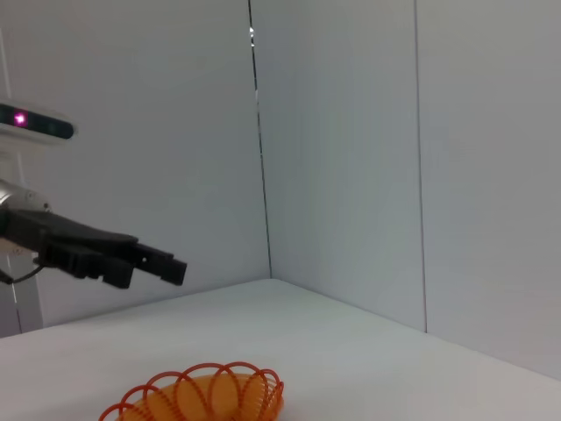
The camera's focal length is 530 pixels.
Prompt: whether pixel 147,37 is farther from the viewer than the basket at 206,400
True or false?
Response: True.

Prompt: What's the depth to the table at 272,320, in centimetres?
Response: Roughly 76.5 cm.

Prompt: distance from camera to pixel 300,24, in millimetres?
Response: Roughly 826 mm.

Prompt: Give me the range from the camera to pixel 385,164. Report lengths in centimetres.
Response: Roughly 69.4 cm.

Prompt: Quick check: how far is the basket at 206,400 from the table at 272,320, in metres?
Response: Roughly 0.321 m.

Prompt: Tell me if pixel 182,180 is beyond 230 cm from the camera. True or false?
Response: False.

